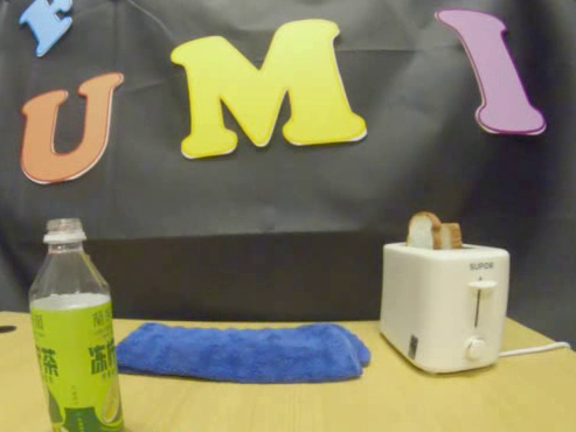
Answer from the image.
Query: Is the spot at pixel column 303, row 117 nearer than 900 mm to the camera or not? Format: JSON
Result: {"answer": true}
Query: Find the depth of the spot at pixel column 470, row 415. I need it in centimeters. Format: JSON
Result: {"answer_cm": 29.1}
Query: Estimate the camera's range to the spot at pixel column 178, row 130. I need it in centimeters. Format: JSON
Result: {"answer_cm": 72.8}
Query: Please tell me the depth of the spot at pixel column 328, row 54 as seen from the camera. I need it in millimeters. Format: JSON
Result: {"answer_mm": 664}
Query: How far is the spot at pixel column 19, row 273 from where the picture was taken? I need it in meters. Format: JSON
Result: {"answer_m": 0.780}
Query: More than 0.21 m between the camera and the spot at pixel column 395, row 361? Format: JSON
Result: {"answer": true}
